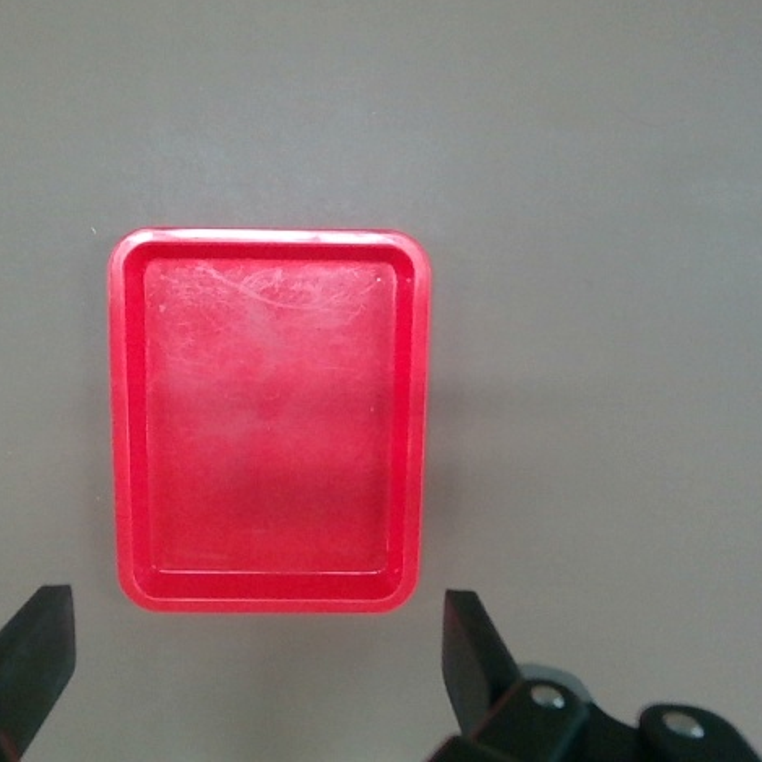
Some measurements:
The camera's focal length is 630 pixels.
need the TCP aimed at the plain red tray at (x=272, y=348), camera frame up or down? up
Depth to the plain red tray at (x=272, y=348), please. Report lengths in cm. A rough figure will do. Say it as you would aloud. fifty-five centimetres
